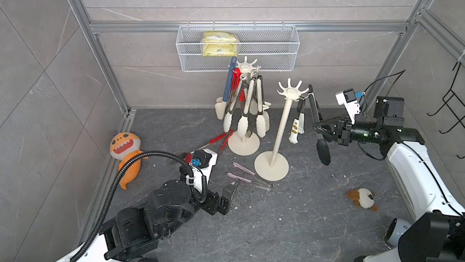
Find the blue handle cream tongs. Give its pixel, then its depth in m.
(220, 105), 0.914 m
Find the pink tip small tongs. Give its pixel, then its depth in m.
(259, 182), 0.981 m
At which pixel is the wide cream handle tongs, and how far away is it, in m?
(260, 118), 0.876 m
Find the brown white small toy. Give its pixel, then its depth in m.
(364, 198), 0.903 m
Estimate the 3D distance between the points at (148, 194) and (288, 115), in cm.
49.7
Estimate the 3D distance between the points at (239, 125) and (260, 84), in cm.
16.0
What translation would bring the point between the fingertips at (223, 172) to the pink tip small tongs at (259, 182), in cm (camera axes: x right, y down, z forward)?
13.1, 10.0, 34.4
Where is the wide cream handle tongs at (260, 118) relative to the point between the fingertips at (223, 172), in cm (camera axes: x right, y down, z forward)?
12.2, -14.6, 23.8
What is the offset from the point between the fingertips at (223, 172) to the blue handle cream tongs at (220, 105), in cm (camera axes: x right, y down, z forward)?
-1.8, -19.6, 27.7
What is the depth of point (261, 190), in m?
0.966
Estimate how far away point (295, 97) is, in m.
0.705
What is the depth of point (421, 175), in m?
0.489
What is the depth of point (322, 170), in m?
1.009
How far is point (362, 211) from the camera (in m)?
0.909
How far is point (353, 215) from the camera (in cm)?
89.6
